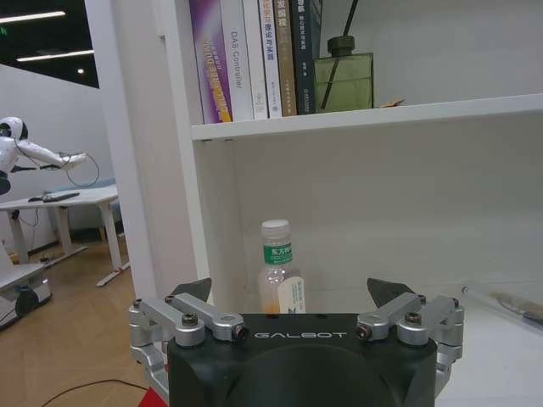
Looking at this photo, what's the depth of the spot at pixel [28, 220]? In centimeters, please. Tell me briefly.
About 357 centimeters.
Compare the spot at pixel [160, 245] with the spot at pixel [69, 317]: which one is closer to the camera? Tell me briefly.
Going with the spot at pixel [160, 245].
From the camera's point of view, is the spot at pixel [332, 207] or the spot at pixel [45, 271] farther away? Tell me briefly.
The spot at pixel [45, 271], it's more distant.
